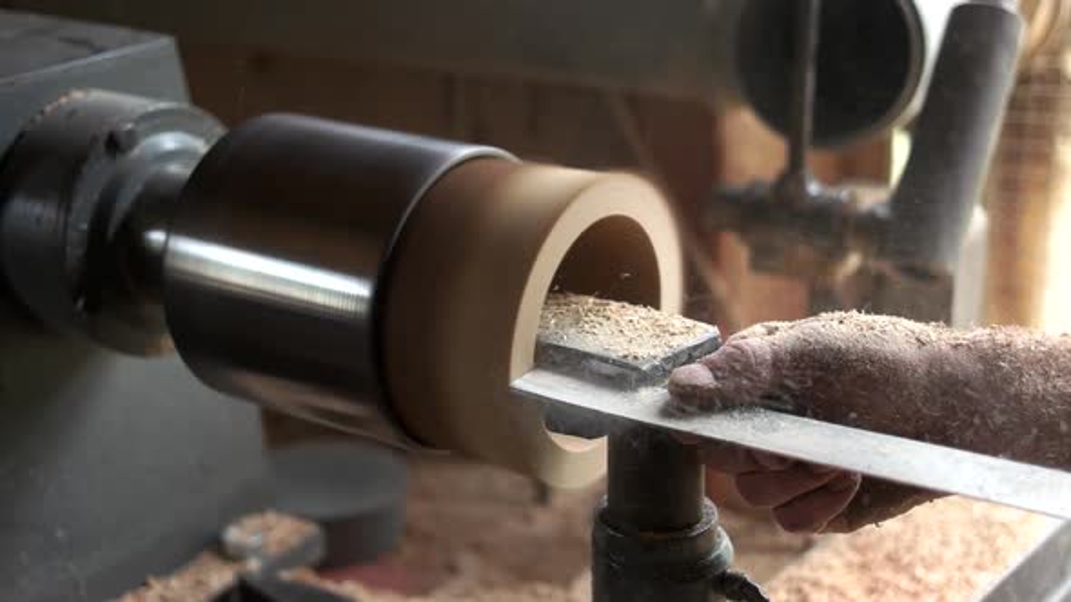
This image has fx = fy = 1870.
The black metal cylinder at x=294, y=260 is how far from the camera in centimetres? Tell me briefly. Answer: Estimated at 102.5 centimeters.
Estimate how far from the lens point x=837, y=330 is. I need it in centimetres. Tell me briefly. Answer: Around 97.2 centimeters.
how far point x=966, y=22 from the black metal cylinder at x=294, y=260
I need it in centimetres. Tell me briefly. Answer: About 50.9 centimeters, straight-line.
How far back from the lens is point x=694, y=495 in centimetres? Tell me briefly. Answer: About 96.6 centimeters.
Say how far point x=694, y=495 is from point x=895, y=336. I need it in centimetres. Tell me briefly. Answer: Straight line: 13.5 centimeters.
